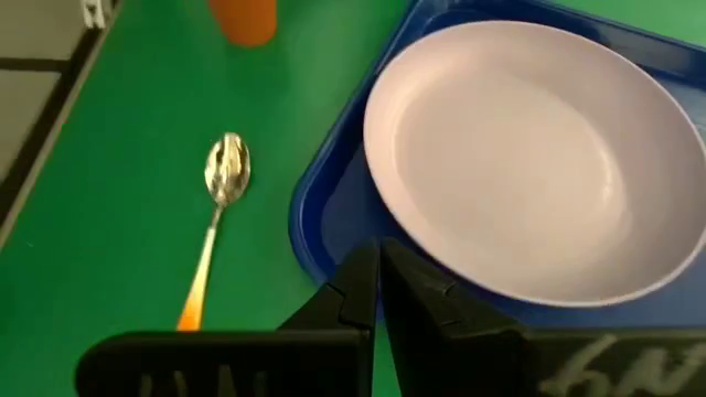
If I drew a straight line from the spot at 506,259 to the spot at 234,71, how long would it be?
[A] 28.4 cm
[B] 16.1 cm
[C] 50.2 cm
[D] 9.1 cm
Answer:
[A]
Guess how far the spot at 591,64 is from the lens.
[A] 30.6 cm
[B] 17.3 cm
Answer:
[A]
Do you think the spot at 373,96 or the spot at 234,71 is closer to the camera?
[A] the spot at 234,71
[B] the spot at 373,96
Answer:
[B]
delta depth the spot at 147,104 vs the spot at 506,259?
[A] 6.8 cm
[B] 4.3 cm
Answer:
[A]
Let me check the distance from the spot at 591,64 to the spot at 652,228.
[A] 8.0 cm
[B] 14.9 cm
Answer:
[B]
